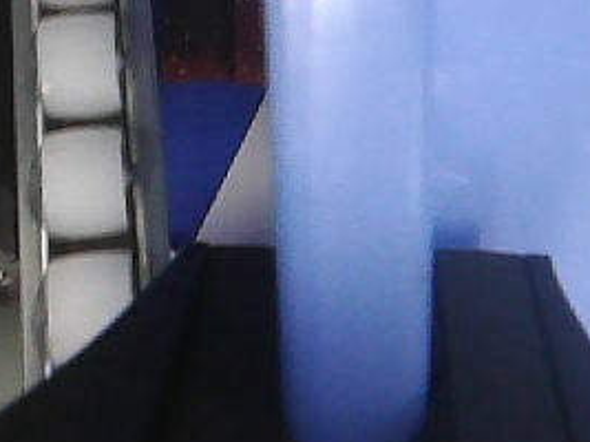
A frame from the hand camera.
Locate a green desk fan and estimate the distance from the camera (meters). Not in this picture.
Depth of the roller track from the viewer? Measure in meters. Approx. 0.327 m.
